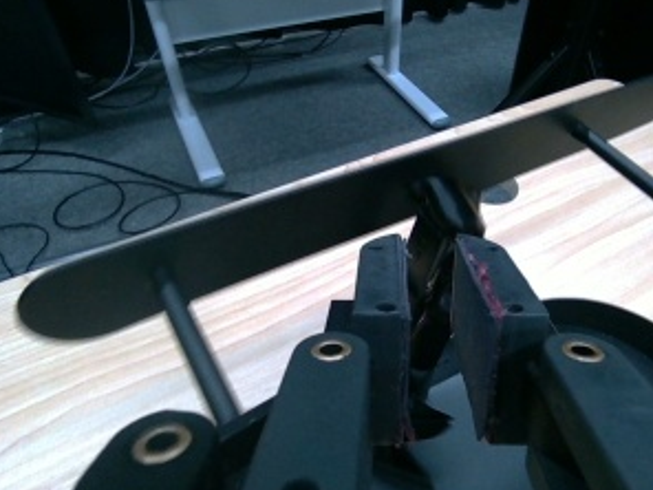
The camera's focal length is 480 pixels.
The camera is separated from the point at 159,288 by 10 cm.
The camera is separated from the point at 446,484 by 24 cm.
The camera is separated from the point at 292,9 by 154 cm.
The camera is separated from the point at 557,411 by 6 cm.
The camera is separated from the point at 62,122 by 167 cm.
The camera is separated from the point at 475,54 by 192 cm.
